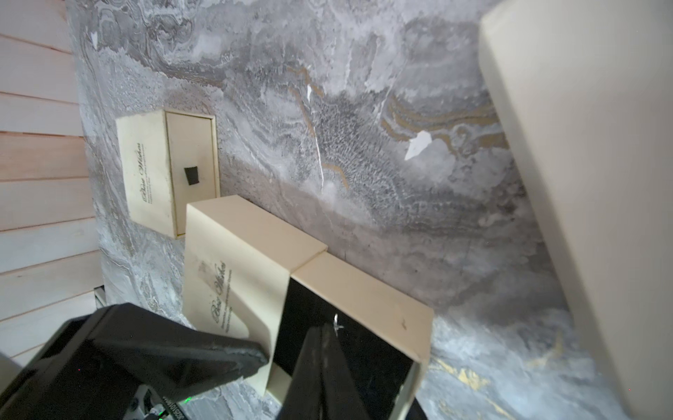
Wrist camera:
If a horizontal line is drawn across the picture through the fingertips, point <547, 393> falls below it.
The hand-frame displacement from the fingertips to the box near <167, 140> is 0.099 m left, 0.057 m up and 0.087 m forward.
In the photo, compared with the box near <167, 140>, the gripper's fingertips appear lower.
